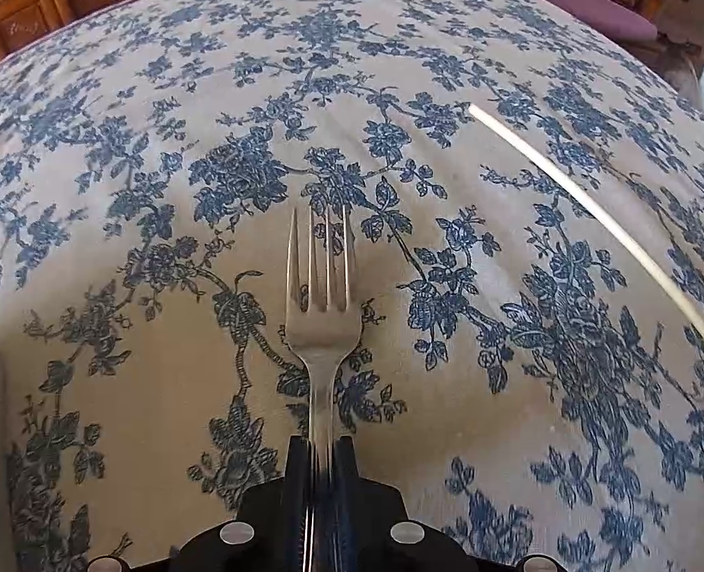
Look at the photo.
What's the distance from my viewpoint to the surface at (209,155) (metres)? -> I'd estimate 0.212 metres.
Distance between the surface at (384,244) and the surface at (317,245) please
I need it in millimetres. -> approx 27 millimetres
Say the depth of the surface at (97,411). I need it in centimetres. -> Estimated at 13.5 centimetres.
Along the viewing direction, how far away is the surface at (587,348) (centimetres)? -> 15.1 centimetres from the camera.
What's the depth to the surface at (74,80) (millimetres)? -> Looks like 299 millimetres.
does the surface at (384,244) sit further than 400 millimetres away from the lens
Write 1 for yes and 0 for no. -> 0
